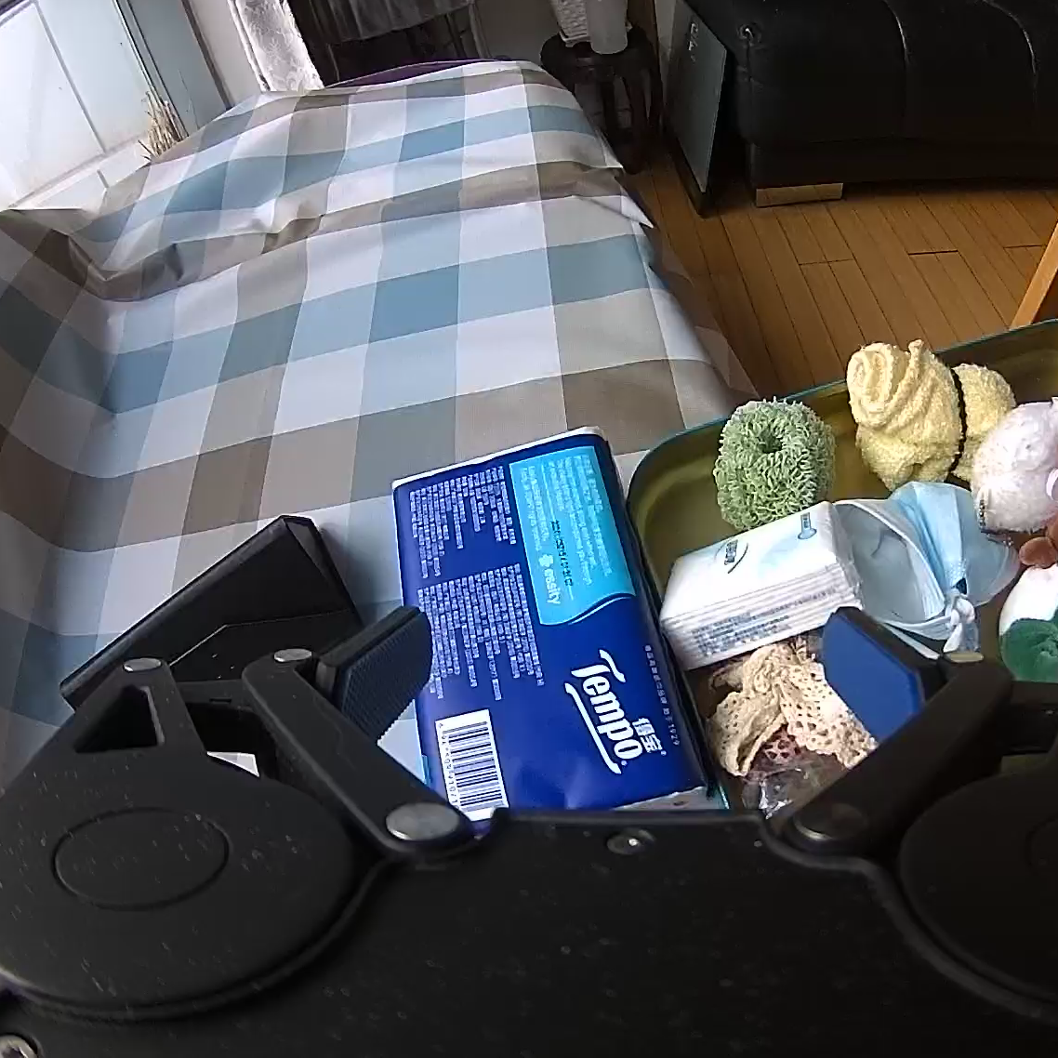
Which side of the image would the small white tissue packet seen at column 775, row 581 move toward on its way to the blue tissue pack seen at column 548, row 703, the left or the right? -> left
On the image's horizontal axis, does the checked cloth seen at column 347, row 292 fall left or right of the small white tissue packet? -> left
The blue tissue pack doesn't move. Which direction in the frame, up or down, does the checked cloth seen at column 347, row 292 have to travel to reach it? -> down
